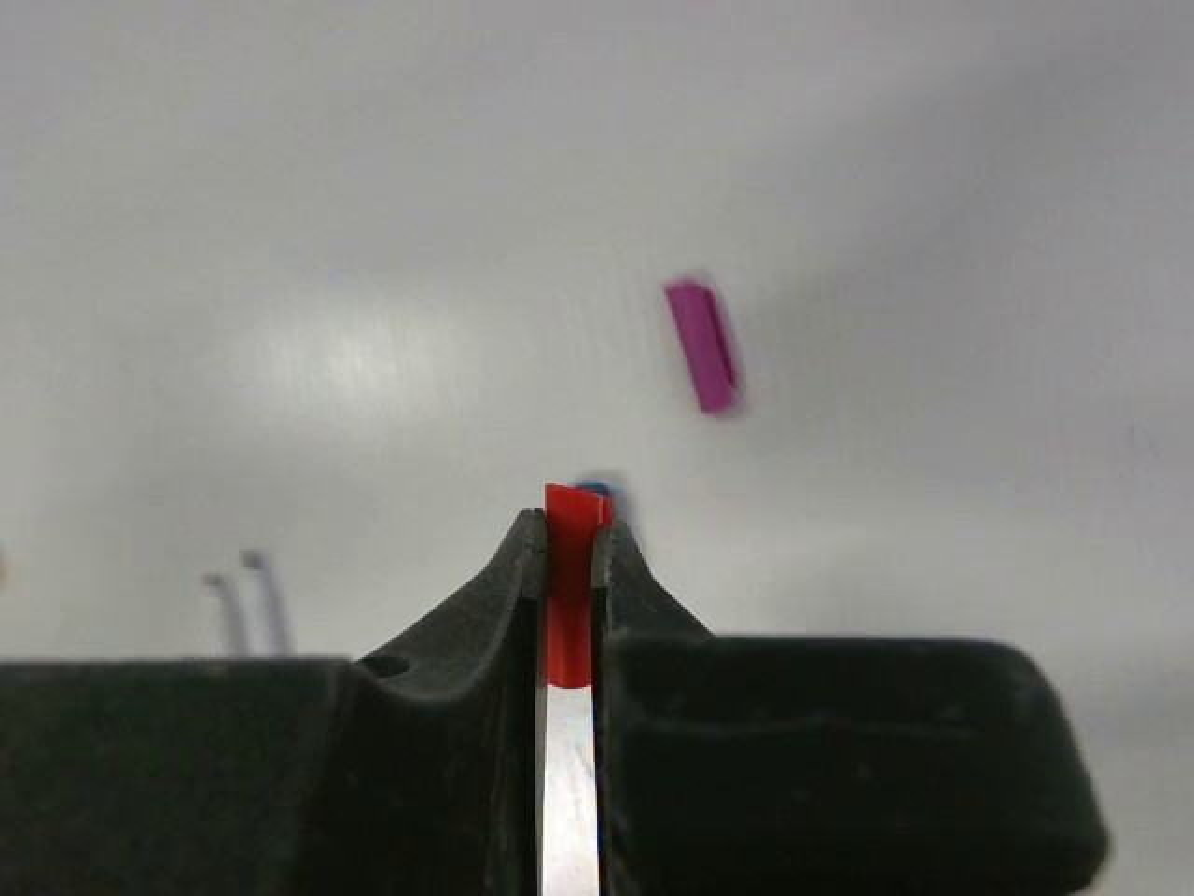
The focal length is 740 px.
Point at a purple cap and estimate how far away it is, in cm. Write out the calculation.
Position in the image: (694, 303)
Edges: (686, 280), (725, 409)
Size in the image = √((725 − 686)² + (409 − 280)²) = 135 px
Physical size ≈ 4.2 cm
Distance from the camera = focal length × physical size / size in the image = 740 × 4.2 / 135 = 23.0 cm
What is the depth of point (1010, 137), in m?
0.22
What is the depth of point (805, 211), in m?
0.23
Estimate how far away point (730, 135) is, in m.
0.23
